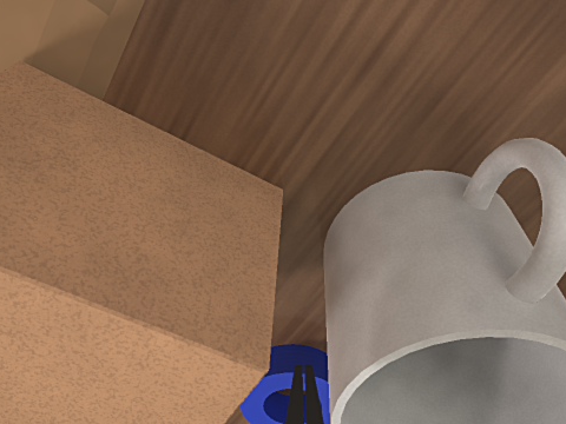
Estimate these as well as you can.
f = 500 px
Q1. If I'm looking through this camera, how far away is the point at (228,100)?
A1. approximately 0.197 m

Q2. Work out how far the box seen at (83,264) is from the camera's viewpoint.
A2. approximately 0.133 m

Q3. Can you tell how far the point at (343,296) is from the camera?
A3. approximately 0.181 m

Q4. What's the distance from my viewpoint to the mug seen at (455,285)?
A4. approximately 0.151 m

Q5. distance from the mug seen at (455,285) to the box seen at (83,264)?
A5. approximately 0.107 m

Q6. The point at (473,32) is how far from the camera?
A6. approximately 0.179 m

